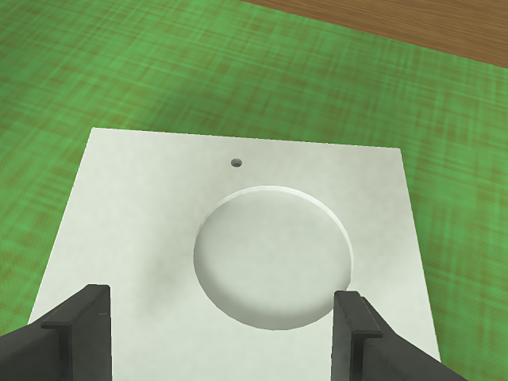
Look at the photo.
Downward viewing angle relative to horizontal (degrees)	55
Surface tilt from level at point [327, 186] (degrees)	0
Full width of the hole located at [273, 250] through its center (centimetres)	5
